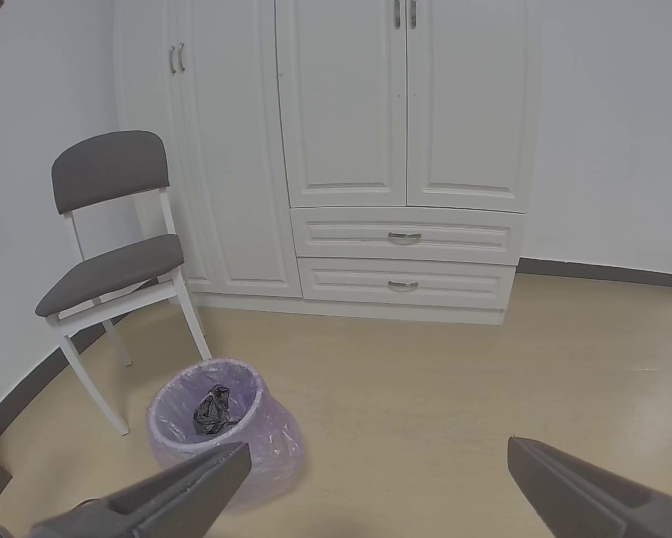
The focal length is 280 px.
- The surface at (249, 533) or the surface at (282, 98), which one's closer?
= surface at (249, 533)
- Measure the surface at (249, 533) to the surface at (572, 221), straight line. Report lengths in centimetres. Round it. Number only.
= 181
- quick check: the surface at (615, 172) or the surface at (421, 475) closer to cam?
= surface at (421, 475)
